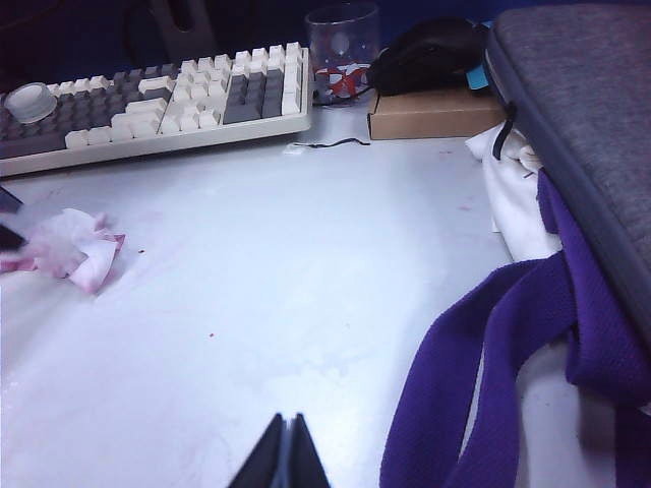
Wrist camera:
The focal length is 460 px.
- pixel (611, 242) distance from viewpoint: 0.198 m
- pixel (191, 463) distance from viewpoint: 0.228 m
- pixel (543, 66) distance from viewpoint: 0.294 m
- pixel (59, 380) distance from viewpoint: 0.278 m
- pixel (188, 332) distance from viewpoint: 0.295 m
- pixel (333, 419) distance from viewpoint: 0.236 m
